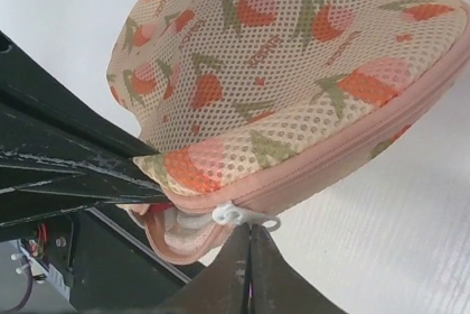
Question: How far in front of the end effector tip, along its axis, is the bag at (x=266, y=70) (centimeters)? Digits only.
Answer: 9.1

